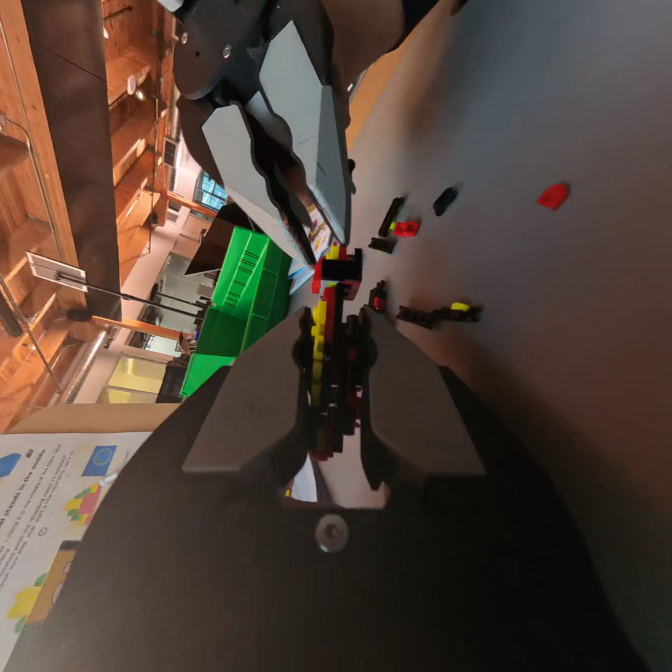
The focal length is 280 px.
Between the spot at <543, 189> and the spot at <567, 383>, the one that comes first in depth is the spot at <567, 383>.
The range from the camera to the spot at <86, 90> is 303.8 cm.
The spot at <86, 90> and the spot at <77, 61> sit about 24.8 cm from each other.
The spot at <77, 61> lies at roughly 284.3 cm from the camera.
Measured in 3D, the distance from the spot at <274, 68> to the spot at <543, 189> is 12.8 cm.
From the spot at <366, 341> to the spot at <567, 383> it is 6.4 cm.
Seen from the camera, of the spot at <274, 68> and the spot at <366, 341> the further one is the spot at <274, 68>.
